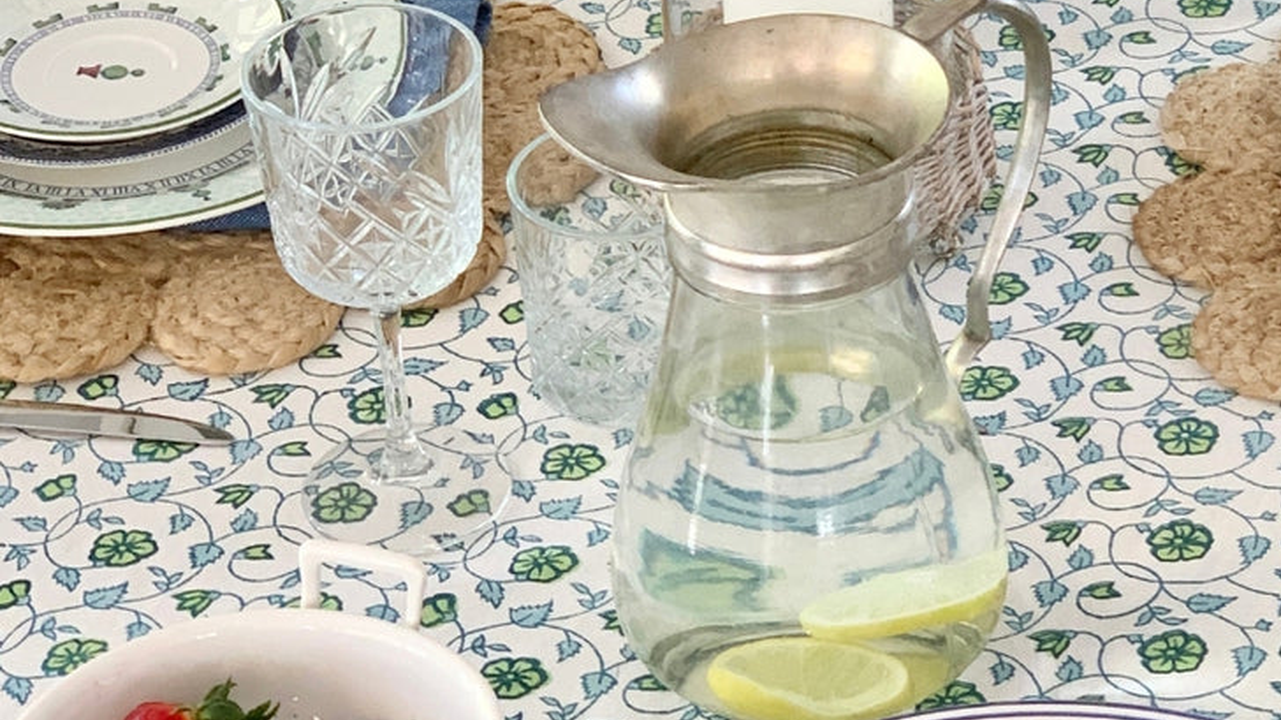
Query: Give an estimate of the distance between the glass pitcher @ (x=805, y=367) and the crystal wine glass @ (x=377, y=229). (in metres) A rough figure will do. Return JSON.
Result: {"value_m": 0.2}
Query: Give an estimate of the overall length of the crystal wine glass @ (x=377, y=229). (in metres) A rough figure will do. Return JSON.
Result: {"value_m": 0.2}
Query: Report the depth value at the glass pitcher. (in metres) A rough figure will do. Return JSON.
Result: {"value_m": 1.4}
